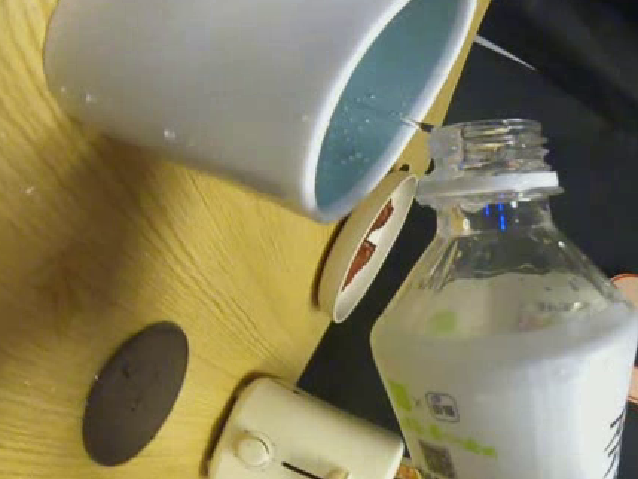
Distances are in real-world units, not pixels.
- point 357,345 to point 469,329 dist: 24.5 inches.
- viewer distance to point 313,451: 14.1 inches.
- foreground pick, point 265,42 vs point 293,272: Point 265,42.
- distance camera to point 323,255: 19.3 inches.
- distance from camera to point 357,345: 26.9 inches.
